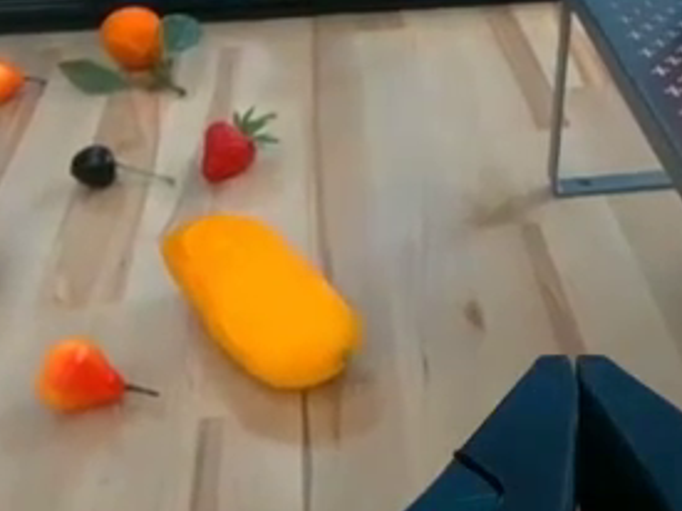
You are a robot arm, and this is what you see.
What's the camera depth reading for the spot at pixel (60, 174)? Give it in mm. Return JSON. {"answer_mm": 527}
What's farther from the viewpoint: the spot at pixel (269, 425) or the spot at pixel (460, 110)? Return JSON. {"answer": "spot at pixel (460, 110)"}
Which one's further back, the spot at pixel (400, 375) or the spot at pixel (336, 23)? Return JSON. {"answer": "spot at pixel (336, 23)"}
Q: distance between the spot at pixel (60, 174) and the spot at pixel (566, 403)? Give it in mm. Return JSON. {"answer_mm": 483}
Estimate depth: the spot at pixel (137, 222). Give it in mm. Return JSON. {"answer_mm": 483}
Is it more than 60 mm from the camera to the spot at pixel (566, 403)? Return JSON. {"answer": true}
